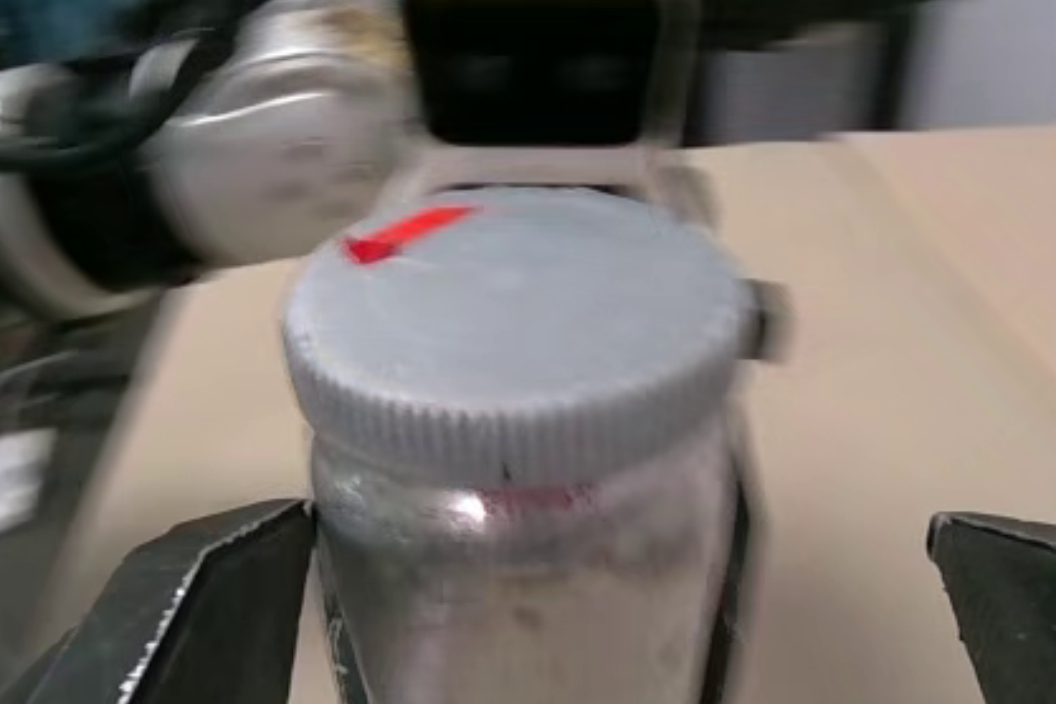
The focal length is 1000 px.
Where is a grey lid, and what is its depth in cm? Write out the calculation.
Pixel: (533, 345)
Edges: (284, 338), (740, 338)
Apparent size = 740 - 284 = 456 px
Real size ≈ 4.2 cm
Depth = focal length · real size / apparent size = 1000 · 4.2 / 456 = 9.2 cm
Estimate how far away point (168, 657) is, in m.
0.066
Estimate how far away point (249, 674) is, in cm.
7.7
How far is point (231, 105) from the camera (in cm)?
23.8
